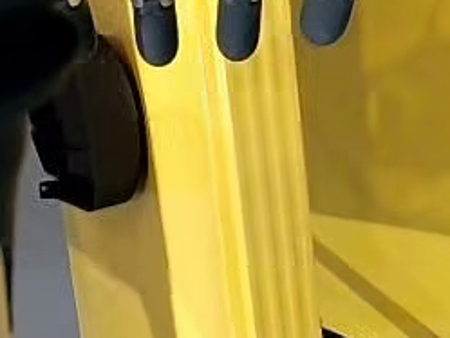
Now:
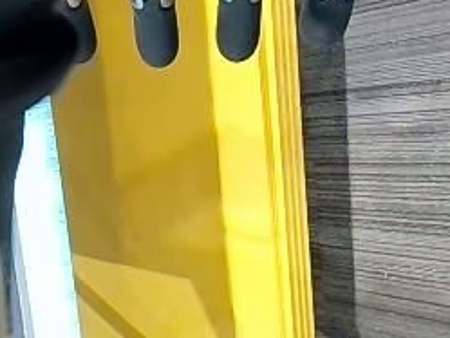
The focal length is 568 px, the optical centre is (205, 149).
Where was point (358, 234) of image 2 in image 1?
out of view
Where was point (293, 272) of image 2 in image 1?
out of view
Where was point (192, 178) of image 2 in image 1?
out of view
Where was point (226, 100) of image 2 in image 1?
out of view
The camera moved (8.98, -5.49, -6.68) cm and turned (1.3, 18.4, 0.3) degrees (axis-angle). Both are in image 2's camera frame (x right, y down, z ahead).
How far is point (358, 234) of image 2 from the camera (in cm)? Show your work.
Same point in image 1: out of view, so can't triangulate
Estimated depth ≈ 73.1 cm
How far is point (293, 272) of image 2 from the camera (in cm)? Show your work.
Same point in image 1: out of view, so can't triangulate
Estimated depth ≈ 58.2 cm
